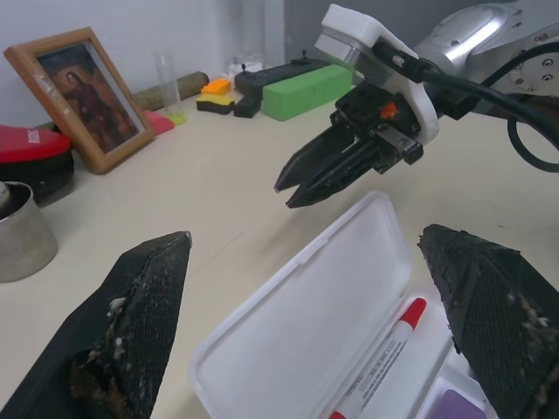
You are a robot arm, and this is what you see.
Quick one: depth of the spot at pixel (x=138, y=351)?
About 2.6 in.
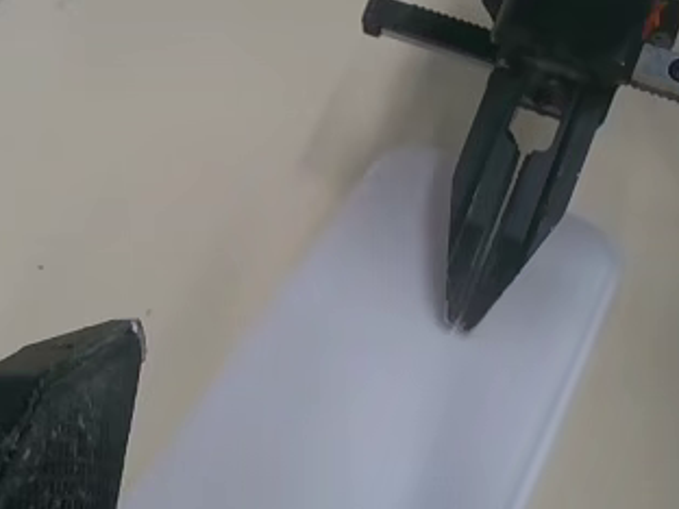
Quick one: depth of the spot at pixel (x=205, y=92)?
About 13.1 in.
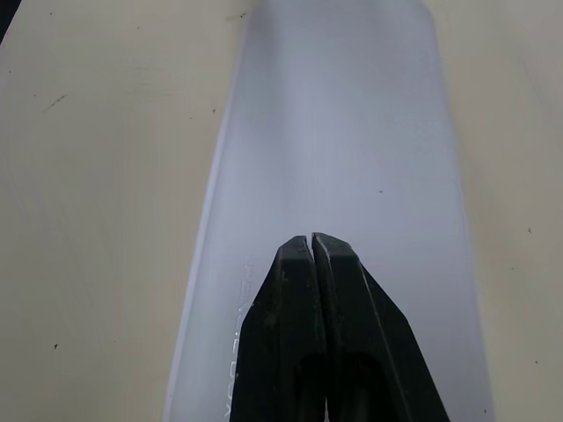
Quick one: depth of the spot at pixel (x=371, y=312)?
About 2.5 in.
